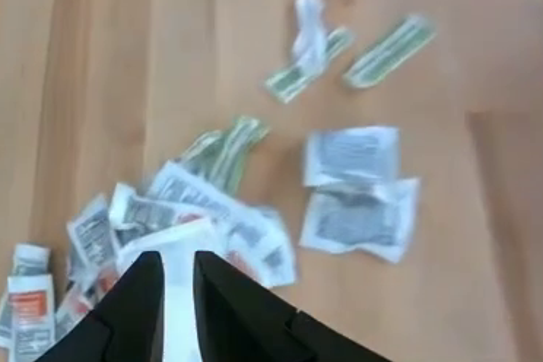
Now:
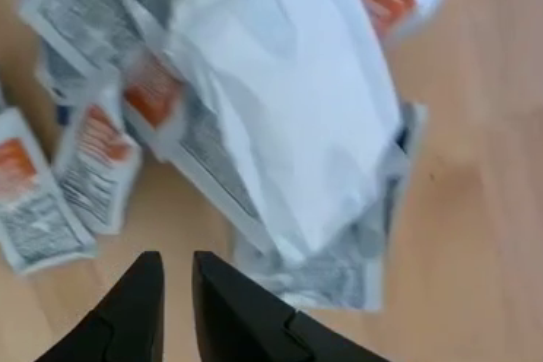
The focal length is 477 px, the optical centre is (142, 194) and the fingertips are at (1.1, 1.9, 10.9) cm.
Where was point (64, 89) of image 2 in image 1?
[74, 272]
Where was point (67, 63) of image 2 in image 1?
[80, 258]
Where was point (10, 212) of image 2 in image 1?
[22, 331]
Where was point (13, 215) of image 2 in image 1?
[23, 334]
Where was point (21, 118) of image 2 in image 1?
[51, 281]
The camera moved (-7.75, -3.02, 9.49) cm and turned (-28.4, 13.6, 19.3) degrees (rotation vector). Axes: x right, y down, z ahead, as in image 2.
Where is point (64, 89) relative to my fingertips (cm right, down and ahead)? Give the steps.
Match in image 1: (74, 272)
Lens distortion: small
With the camera's turn undone = (74, 272) rotated by (28.4, -13.6, -19.3) degrees = (-61, 71)
Shift in x = -61 - 64 = -125 px
Pixels from centre = -61 - 142 = -203 px
Depth = (focal length * move right - pixels from centre * move ahead) / shift = (477 * (-7.75) - (-203) * 9.49) / (-125) = (-3696.75 - (-1926.47)) / (-125) = -1770.28 / (-125) = 14.2 cm
Right of the camera = (x - centre x) * depth / focal length = (64 - 142) * 14.2 / 477 = -2.3 cm
Down from the camera = (y - centre y) * depth / focal length = (89 - 194) * 14.2 / 477 = -3.1 cm
Offset = (right, down, depth) - fingertips = (-2.3, -3.1, 14.2) - (1.1, 1.9, 10.9) = (-3.4, -5.0, 3.3) cm
Between the fingers? no
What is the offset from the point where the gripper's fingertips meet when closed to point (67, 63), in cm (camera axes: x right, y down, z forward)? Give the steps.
Match in image 1: (80, 258)
Lens distortion: small
With the camera's turn undone = (80, 258) rotated by (28.4, -13.6, -19.3) degrees = (-62, 54)
Shift in x = -62 - 67 = -129 px
Pixels from centre = -62 - 142 = -204 px
Depth = (focal length * move right - pixels from centre * move ahead) / shift = (477 * (-7.75) - (-204) * 9.49) / (-129) = (-3696.75 - (-1935.96)) / (-129) = -1760.79 / (-129) = 13.6 cm
Right of the camera = (x - centre x) * depth / focal length = (67 - 142) * 13.6 / 477 = -2.1 cm
Down from the camera = (y - centre y) * depth / focal length = (63 - 194) * 13.6 / 477 = -3.7 cm
Offset = (right, down, depth) - fingertips = (-2.1, -3.7, 13.6) - (1.1, 1.9, 10.9) = (-3.2, -5.6, 2.7) cm
Between the fingers? no
